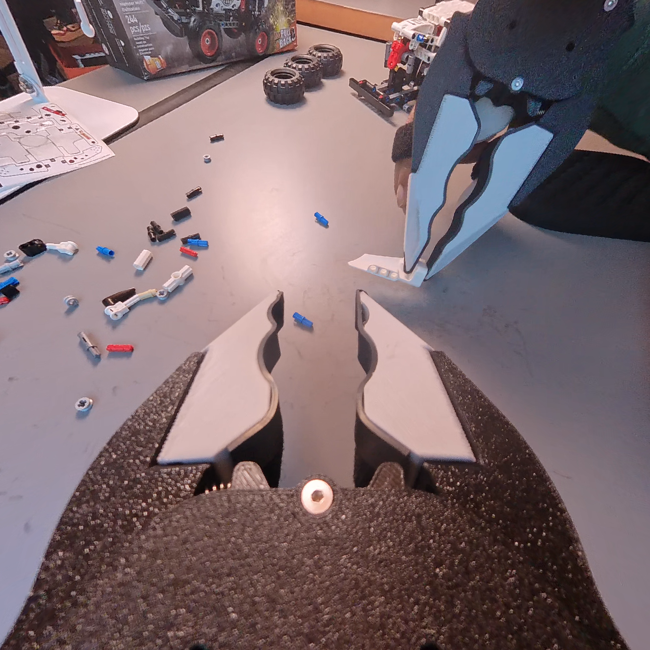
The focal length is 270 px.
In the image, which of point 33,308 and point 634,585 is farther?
point 33,308

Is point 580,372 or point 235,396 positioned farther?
point 580,372

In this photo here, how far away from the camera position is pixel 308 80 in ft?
1.285

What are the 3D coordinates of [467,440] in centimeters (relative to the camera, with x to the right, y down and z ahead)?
(3.5, 2.8, 6.7)

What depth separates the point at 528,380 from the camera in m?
0.187

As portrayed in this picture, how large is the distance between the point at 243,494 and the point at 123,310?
197mm

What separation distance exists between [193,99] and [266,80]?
0.103 m

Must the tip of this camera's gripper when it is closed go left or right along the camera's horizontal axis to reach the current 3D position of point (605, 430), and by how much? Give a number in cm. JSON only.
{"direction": "right", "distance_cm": 17.6}

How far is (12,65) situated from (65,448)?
8.923 ft

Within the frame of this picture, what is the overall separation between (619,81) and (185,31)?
0.504 metres

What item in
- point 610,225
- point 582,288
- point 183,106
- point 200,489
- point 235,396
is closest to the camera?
point 200,489

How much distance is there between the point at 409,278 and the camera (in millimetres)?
200

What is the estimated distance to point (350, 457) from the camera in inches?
6.22

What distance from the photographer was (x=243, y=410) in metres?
0.074

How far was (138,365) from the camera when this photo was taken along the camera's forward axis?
180mm

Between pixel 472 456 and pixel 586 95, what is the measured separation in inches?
7.89

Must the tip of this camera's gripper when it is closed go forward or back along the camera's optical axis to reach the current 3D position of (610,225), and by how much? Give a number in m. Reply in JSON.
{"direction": "forward", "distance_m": 0.103}

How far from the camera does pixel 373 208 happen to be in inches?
10.75

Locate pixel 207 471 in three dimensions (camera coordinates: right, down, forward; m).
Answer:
(-0.026, 0.032, 0.060)

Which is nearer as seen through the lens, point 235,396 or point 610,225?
point 235,396

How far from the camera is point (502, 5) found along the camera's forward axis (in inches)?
5.27

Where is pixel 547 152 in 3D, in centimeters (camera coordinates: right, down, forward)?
(12.7, -9.8, 15.5)

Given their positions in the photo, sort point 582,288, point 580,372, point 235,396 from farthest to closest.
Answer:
point 582,288
point 580,372
point 235,396

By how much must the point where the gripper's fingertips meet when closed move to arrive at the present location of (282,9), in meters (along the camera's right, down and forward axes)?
(-0.066, -0.478, 0.273)

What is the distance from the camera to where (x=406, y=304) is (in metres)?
0.215

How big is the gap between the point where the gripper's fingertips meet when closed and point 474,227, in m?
0.110
